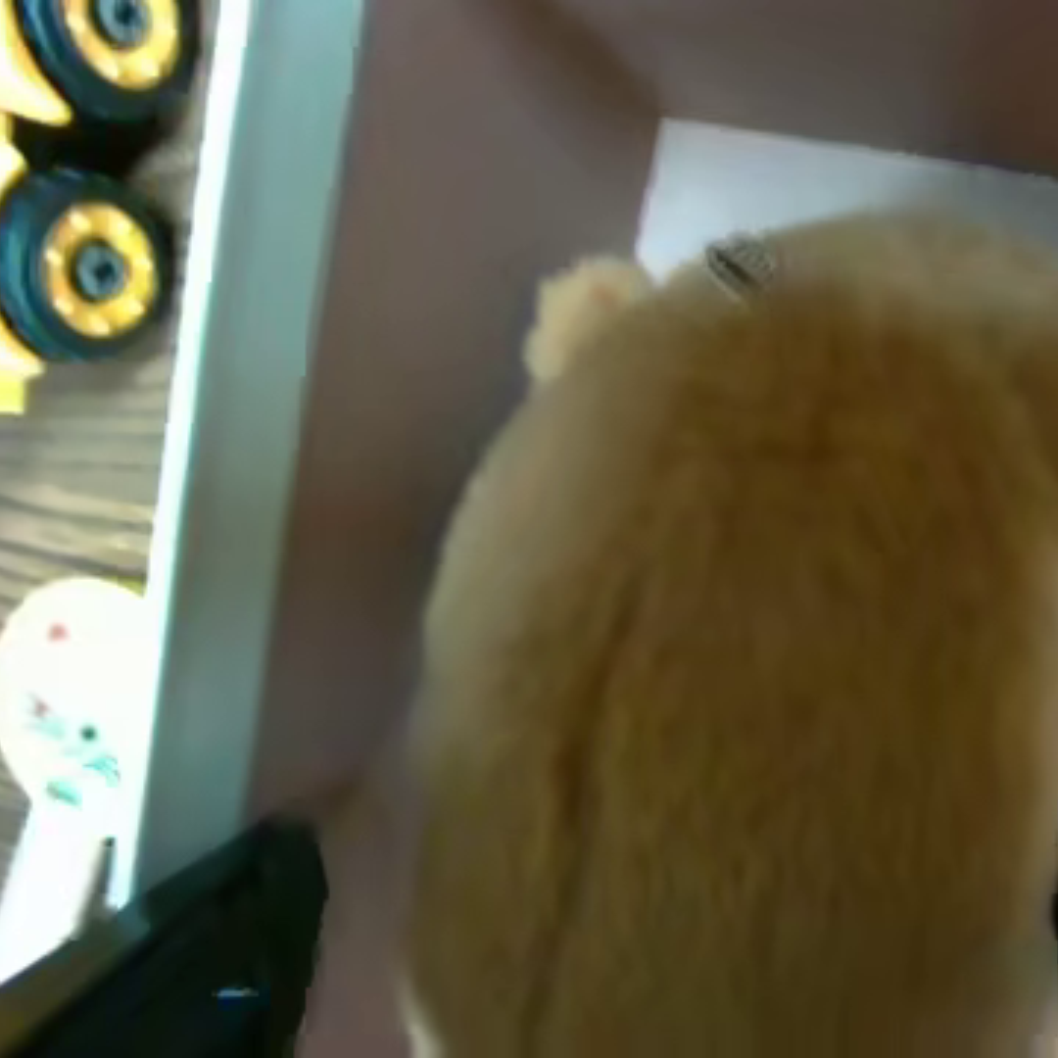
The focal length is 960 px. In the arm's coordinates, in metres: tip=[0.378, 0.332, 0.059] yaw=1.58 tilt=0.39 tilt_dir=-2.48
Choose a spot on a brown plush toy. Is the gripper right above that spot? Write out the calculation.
Brown plush toy: at (771, 648)
Where the gripper would land: (671, 875)
Error right in the image ~ 0.011 m
Error up in the image ~ 0.027 m
Image right, in the arm's axes = (cos(yaw), sin(yaw)) = (cos(1.58), sin(1.58)) = (-0.009, 1.000)
Image up, in the arm's axes = (-sin(yaw), cos(yaw)) = (-1.000, -0.009)
Move = error right * image right + error up * image up = 0.011 * (-0.009, 1.000) + 0.027 * (-1.000, -0.009) = (-0.027, 0.011) m
New position = tip + move = (0.378, 0.332) + (-0.027, 0.011) = (0.351, 0.343) m
Length of the move = sqrt((-0.027)**2 + 0.011**2) = 0.029 m
Lined up (within 0.02 m)? 0.029 >= 0.02, so no
